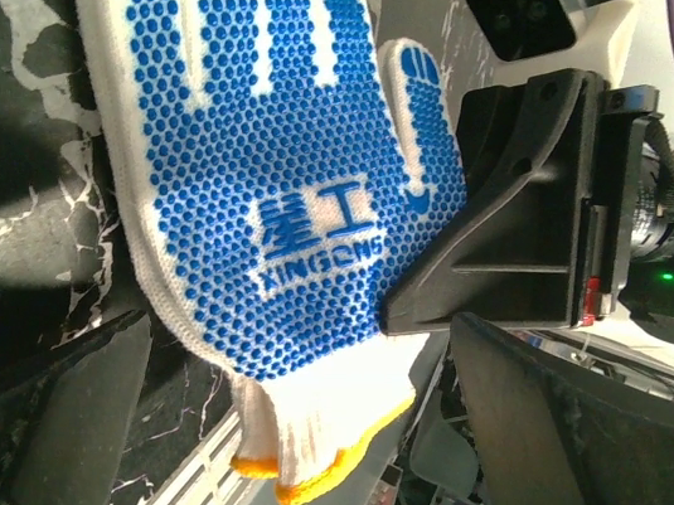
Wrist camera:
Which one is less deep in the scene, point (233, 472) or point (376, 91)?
point (376, 91)
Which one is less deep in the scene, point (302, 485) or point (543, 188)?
point (302, 485)
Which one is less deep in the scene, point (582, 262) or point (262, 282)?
point (262, 282)
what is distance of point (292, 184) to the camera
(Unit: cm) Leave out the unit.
15.6
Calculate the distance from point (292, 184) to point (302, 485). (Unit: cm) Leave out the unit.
10.0
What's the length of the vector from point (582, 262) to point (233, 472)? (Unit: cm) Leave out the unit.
21.3
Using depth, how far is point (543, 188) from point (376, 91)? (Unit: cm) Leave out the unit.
7.9
